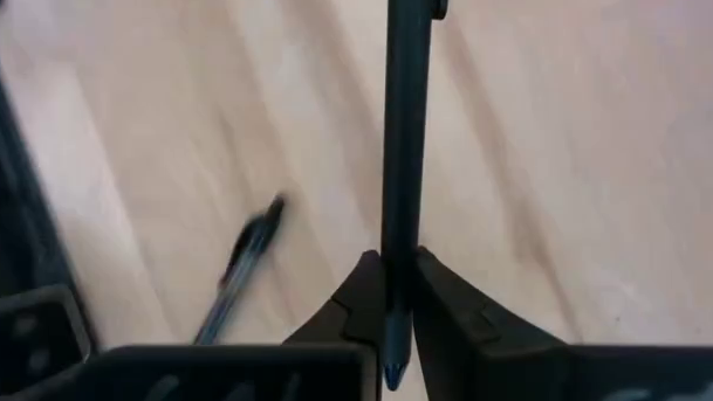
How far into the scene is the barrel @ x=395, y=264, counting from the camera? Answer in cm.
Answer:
Approx. 9.6 centimetres.
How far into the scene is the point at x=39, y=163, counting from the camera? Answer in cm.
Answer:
Approx. 17.9 centimetres.
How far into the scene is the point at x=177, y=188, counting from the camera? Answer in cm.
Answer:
Approx. 16.9 centimetres.
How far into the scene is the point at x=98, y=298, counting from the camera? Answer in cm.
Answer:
Approx. 18.1 centimetres.
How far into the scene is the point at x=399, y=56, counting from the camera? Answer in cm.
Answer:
Approx. 8.7 centimetres.
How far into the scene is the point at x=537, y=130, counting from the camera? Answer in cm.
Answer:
Approx. 14.2 centimetres.
